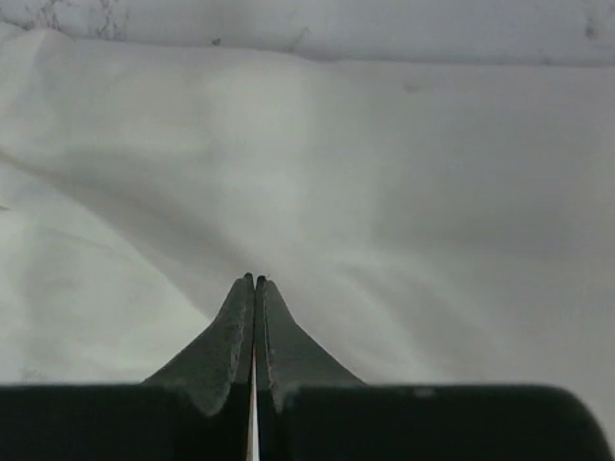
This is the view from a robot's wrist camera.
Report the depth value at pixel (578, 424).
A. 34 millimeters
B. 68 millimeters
A.
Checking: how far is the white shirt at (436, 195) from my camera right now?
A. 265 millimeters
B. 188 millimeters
B.
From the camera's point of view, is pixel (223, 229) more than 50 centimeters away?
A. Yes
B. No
B.
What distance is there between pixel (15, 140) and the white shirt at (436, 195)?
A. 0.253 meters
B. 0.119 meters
A.
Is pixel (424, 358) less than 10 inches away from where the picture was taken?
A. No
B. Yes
B.
